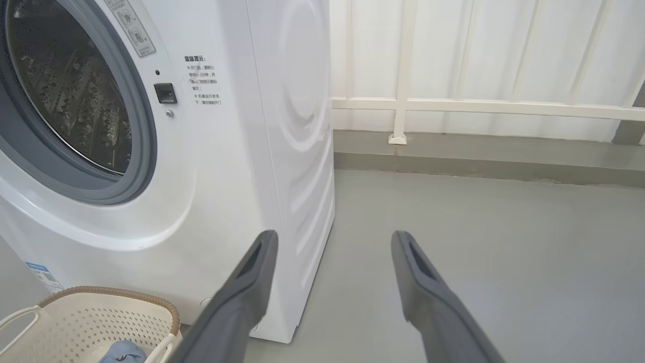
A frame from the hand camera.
- range to the point at (72,216): 48cm
- estimated depth of the point at (514,81): 100cm
- point-to-point distance the point at (168,254)–the point at (193,108): 26cm
